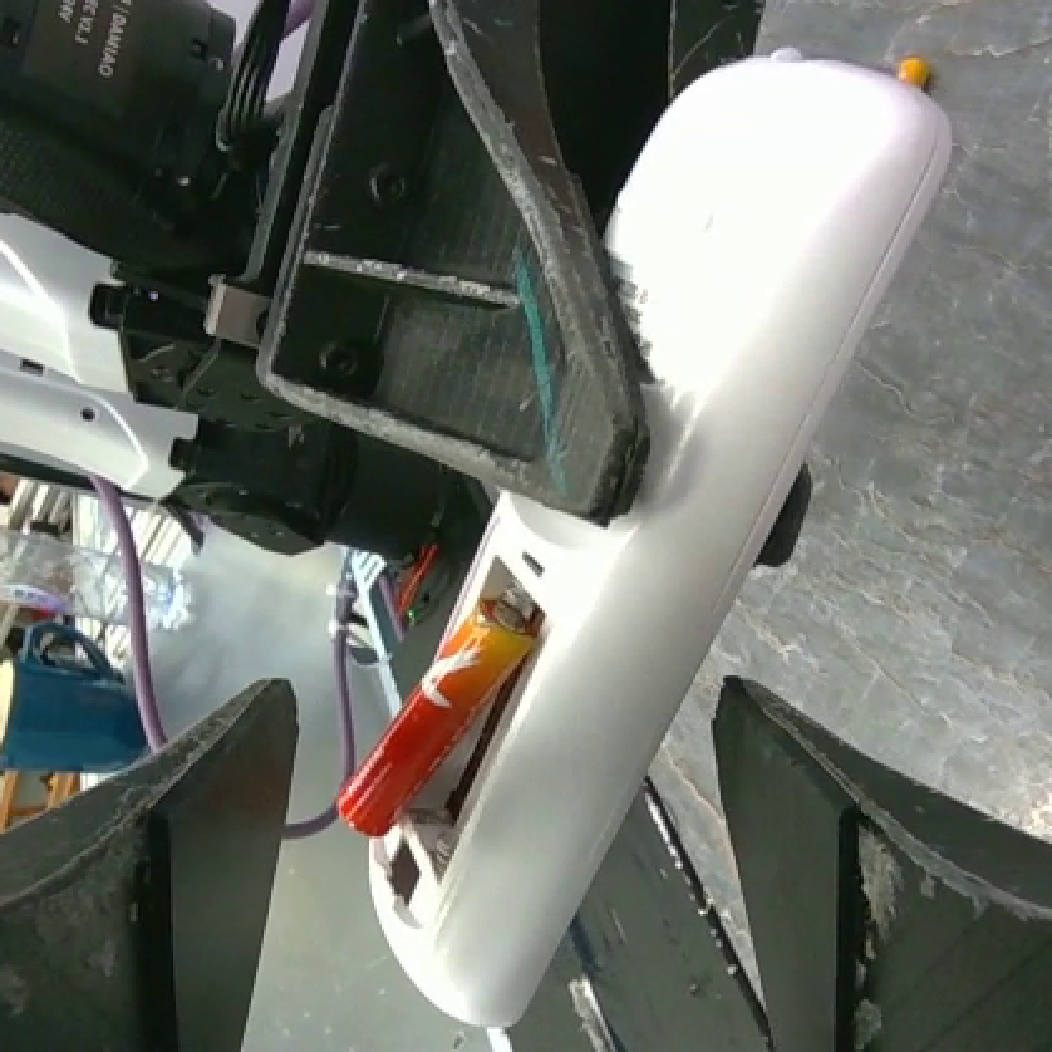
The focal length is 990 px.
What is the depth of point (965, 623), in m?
0.290
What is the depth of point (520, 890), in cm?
13.9
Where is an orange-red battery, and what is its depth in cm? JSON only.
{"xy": [445, 701], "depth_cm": 14.5}
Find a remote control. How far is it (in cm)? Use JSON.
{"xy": [746, 350], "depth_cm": 11.1}
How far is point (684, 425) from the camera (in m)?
0.115
